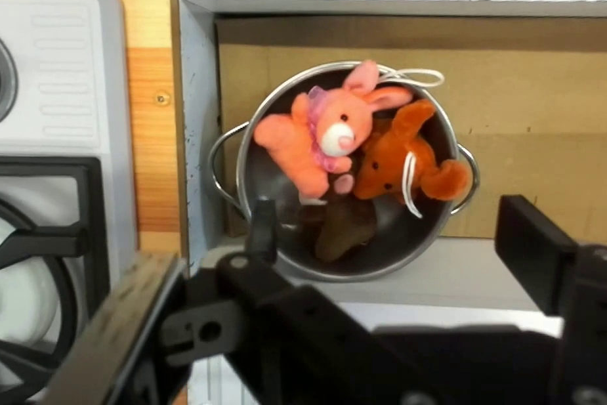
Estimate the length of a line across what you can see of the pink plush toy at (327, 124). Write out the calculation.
Physical size ≈ 7.2 cm
Edges: (281, 168), (379, 75)
Size in the image = √((379 - 281)² + (168 - 75)²) = 135 px
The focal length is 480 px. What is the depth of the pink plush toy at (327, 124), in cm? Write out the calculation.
Depth = focal length × physical size / size in the image = 480 × 7.2 / 135 = 25.6 cm
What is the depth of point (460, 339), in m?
0.09
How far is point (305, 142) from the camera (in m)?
0.26
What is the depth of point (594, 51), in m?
0.29
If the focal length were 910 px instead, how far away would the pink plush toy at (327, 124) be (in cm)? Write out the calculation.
Depth = focal length × physical size / size in the image = 910 × 7.2 / 135 = 48.5 cm
